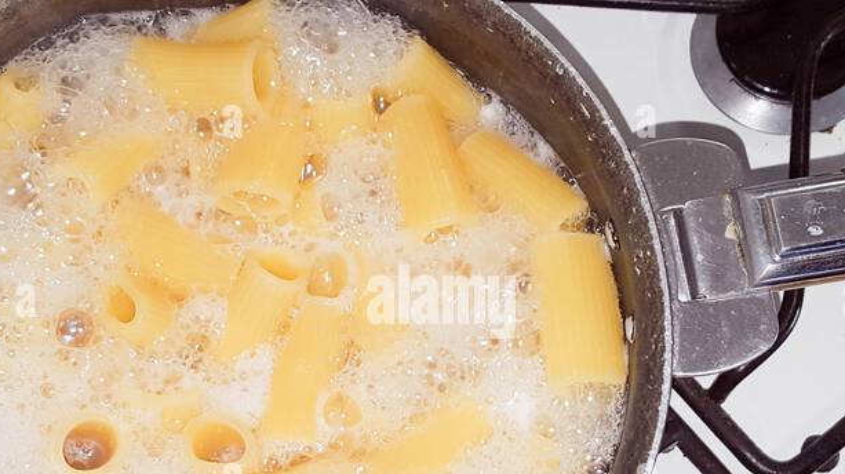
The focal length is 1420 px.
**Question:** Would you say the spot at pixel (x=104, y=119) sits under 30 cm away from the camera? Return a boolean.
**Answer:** False

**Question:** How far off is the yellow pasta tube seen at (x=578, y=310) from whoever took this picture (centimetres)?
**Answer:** Roughly 40.4 cm

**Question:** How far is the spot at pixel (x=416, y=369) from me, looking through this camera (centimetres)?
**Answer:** Roughly 42.0 cm

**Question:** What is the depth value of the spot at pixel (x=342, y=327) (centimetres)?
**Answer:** Roughly 42.2 cm

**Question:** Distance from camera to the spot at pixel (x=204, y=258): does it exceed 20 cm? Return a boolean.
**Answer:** True

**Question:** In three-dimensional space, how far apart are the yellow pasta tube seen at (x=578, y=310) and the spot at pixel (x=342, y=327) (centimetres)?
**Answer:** Roughly 7.1 cm

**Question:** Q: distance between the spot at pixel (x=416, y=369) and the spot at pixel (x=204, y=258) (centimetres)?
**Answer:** Roughly 7.0 cm

